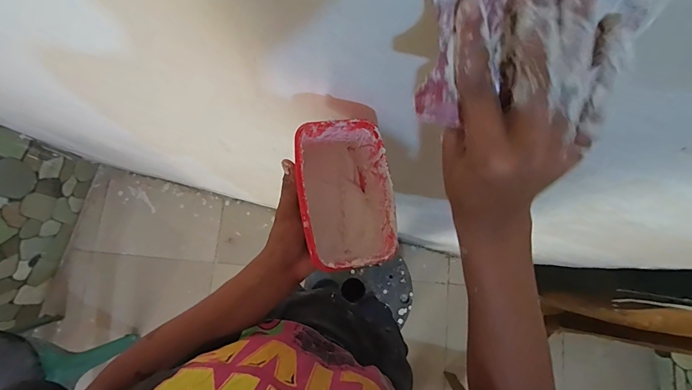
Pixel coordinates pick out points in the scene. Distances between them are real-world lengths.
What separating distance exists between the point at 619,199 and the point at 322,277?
113.2 cm

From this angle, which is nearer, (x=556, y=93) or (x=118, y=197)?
(x=556, y=93)

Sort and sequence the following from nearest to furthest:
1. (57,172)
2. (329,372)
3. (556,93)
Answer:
(556,93) < (329,372) < (57,172)

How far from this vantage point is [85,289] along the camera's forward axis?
68.74 inches

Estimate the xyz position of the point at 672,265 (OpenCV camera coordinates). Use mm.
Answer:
(788, 169, 874)

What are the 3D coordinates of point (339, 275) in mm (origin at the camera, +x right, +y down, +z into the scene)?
(-26, 339, 1525)

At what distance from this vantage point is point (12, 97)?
1.31 m

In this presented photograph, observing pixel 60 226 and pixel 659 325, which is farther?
pixel 60 226

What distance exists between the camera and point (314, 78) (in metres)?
0.39

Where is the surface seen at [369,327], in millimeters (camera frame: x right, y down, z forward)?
(37, 213, 584)

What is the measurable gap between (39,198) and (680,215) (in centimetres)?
208.8

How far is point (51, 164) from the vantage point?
159.6cm

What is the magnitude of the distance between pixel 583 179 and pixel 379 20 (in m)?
0.36

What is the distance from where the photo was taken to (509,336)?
1.057ft

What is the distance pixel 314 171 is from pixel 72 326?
6.231 ft

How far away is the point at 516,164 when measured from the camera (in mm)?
210

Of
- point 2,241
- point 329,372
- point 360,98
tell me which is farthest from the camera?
point 2,241

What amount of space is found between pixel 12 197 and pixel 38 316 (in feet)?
1.96

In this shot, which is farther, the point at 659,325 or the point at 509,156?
the point at 659,325

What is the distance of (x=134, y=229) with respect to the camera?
1838 mm

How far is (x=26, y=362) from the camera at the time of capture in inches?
48.71

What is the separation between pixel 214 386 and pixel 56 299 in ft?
6.58

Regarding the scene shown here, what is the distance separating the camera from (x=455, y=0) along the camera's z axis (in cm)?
20.3
